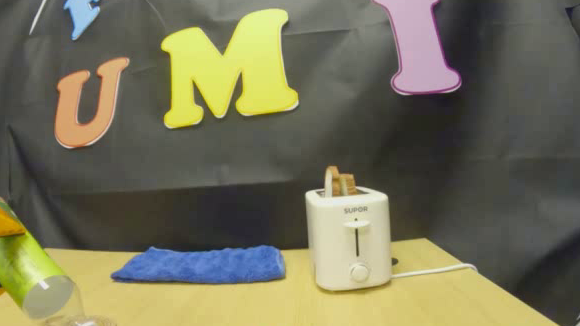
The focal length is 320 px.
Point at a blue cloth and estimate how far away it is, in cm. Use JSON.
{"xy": [251, 263], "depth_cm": 61.0}
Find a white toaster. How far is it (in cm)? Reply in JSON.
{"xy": [349, 223], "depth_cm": 45.4}
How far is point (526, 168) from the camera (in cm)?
54.2
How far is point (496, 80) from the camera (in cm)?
53.7
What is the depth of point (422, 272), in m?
0.500
